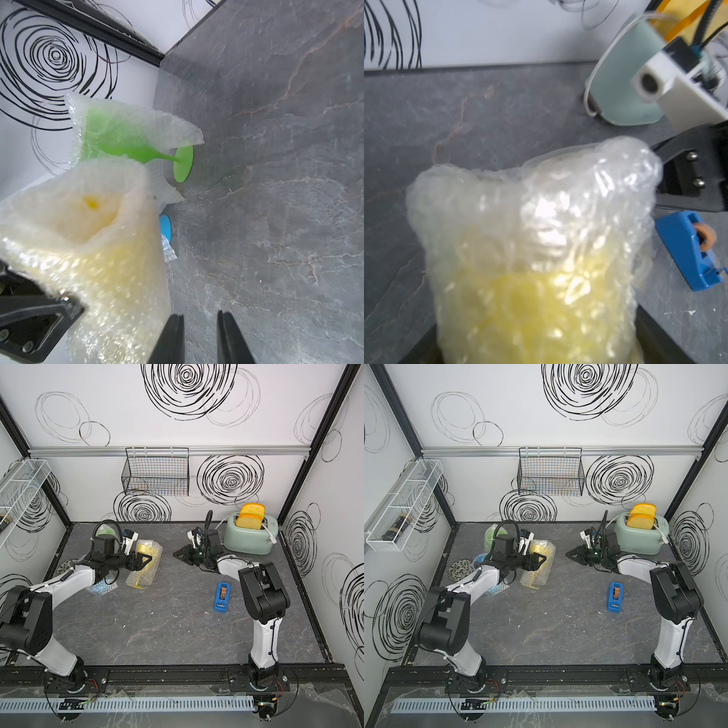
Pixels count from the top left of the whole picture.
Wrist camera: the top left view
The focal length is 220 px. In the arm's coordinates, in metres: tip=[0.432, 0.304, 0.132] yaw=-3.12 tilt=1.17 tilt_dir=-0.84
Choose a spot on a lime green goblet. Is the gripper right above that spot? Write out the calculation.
Lime green goblet: pixel (129, 137)
Going straight down, the gripper lands at: (345, 304)
Offset right in the image ≈ -0.199 m
Offset up in the image ≈ 0.191 m
Image right, in the arm's axes = (cos(yaw), sin(yaw)) = (cos(-3.12), sin(-3.12)) = (-1.000, -0.022)
Image up, in the arm's axes = (-sin(yaw), cos(yaw)) = (0.022, -1.000)
Move = offset right * image right + offset up * image up = -0.199 * (-1.000, -0.022) + 0.191 * (0.022, -1.000) = (0.203, -0.187) m
Target = tip + move = (0.432, 0.304) + (0.203, -0.187) = (0.635, 0.117) m
Length of the move = sqrt(0.203^2 + (-0.187)^2) = 0.276 m
Lined up (within 0.02 m)? 0.276 >= 0.02, so no
